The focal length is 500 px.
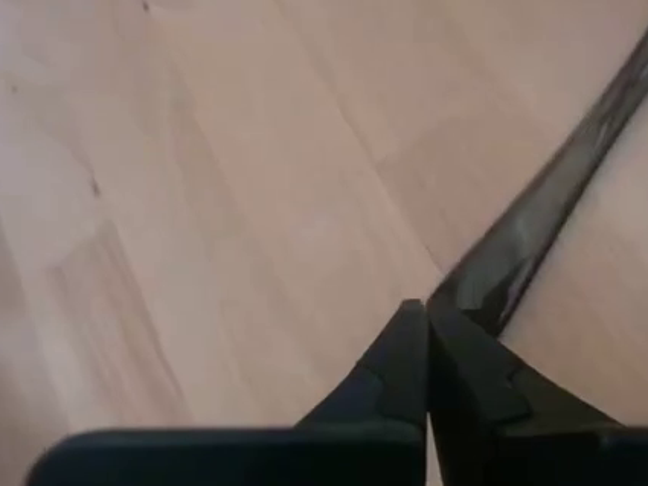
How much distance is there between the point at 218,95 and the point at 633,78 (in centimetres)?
13.3

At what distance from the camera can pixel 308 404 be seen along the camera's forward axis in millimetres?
141

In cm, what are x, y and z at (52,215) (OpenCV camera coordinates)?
(-10.3, -1.0, 20.3)

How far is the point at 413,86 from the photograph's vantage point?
14.9 cm

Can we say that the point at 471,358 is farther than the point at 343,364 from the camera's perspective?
No

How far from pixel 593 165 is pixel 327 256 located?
7.8cm

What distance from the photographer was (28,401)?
0.184 metres

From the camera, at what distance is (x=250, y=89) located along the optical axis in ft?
0.577

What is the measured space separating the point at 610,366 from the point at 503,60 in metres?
0.089

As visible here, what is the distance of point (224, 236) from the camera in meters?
0.165

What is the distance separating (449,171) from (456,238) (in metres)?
0.020

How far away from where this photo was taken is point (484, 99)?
13.8 centimetres

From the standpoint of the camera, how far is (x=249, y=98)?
0.175 m

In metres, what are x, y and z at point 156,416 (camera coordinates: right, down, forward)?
(-0.052, 0.054, 0.161)

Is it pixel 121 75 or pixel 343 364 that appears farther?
pixel 121 75

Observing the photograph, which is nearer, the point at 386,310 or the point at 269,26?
the point at 386,310

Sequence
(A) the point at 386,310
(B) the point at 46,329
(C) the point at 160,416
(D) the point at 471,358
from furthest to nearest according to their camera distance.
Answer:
(B) the point at 46,329 → (C) the point at 160,416 → (A) the point at 386,310 → (D) the point at 471,358

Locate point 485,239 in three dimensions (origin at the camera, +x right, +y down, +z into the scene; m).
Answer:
(0.043, -0.001, 0.128)

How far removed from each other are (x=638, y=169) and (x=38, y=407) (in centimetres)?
20.2

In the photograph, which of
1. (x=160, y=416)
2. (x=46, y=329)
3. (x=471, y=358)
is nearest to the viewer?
(x=471, y=358)

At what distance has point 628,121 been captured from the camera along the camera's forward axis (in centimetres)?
12.1

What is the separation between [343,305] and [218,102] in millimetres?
89

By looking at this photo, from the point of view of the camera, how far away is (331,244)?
0.485ft
